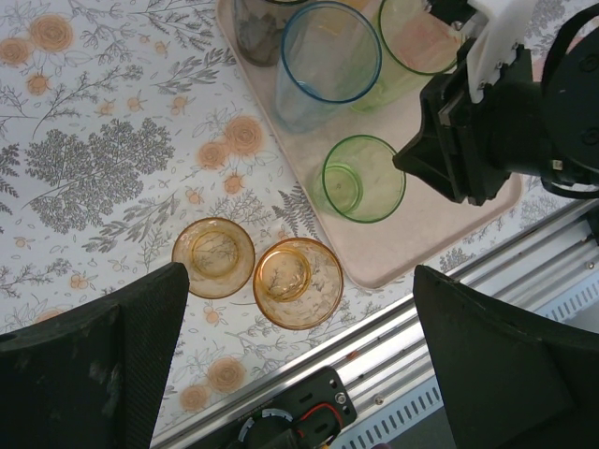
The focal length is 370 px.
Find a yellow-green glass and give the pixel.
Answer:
(413, 37)

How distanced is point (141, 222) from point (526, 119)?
0.35 meters

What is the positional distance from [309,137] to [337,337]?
0.24 meters

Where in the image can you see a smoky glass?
(255, 27)

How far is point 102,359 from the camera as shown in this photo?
86mm

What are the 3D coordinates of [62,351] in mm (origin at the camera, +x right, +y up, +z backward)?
(-47, -25, -72)

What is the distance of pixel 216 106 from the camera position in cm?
40.9

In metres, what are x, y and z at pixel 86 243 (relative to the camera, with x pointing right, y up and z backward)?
(-0.217, -0.019, -0.378)

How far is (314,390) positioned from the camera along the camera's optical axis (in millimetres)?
414

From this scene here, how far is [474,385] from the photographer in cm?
9.6

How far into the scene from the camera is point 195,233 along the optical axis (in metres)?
0.39

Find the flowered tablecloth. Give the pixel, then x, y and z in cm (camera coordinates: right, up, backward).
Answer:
[94,168], at (-21.2, 5.9, -38.1)

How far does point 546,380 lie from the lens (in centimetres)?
6.8

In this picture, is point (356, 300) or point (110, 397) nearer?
point (110, 397)

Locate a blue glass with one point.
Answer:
[328, 56]

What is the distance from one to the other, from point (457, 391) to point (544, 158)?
0.540ft

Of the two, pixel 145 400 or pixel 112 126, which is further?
pixel 112 126

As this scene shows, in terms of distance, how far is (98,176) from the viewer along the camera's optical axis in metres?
0.38

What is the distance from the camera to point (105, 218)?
38.2 centimetres

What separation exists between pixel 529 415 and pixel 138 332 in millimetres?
98

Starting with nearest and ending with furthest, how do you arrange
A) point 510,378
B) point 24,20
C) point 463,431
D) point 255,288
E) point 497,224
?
point 510,378
point 463,431
point 255,288
point 24,20
point 497,224
